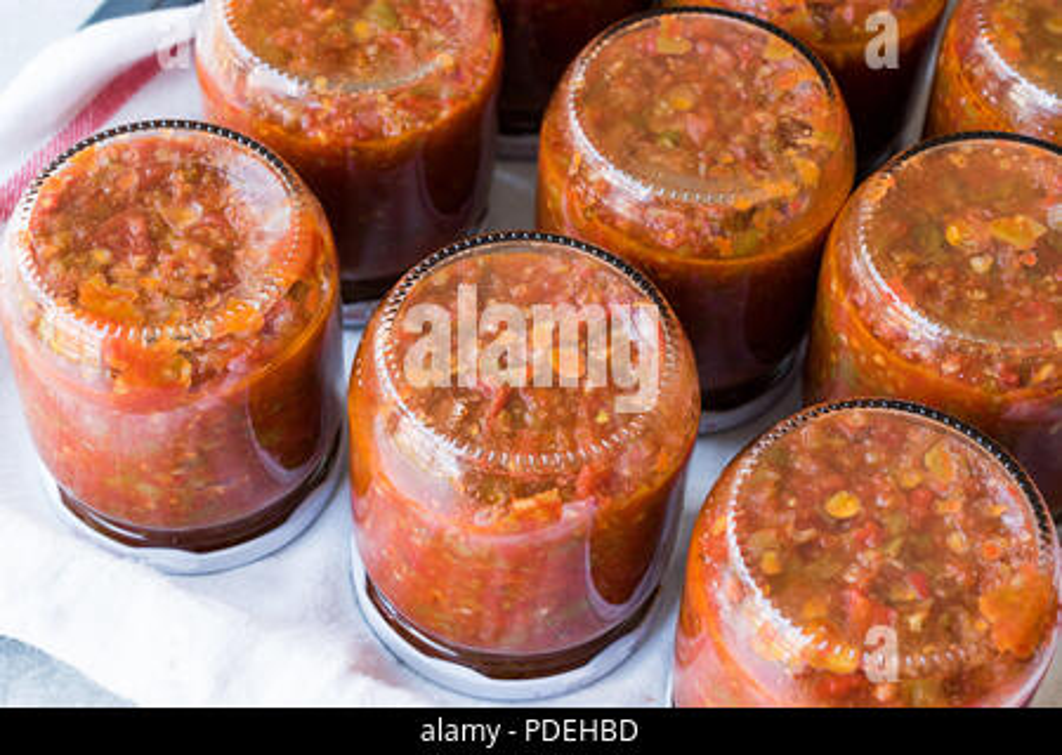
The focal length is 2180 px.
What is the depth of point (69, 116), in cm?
59.9
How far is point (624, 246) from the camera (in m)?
0.519
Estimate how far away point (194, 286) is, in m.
0.485
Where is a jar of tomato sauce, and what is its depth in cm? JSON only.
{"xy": [520, 461], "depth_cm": 46.2}
